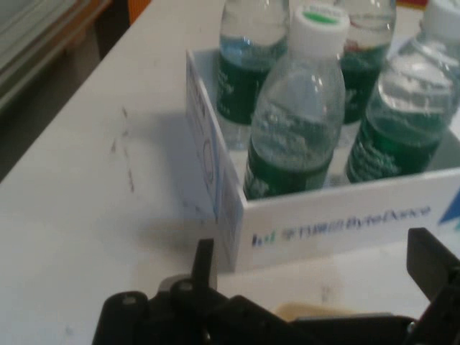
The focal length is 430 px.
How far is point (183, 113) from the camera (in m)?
0.47
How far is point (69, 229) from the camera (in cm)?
35.6
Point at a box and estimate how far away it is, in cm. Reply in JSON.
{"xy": [339, 218], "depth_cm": 32.1}
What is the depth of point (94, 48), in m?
1.01
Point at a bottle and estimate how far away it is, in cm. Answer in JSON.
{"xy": [299, 113], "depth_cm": 26.1}
